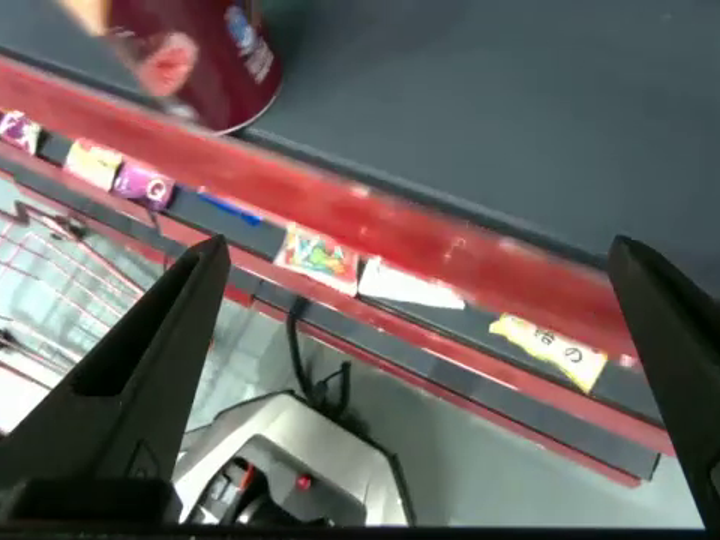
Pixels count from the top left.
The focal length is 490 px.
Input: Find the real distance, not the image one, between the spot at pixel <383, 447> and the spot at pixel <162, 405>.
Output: 102.1 cm
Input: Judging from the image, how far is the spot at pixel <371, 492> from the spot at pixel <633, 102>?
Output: 85.9 cm
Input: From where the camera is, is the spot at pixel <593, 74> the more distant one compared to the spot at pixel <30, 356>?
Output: nope
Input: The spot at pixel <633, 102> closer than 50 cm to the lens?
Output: yep
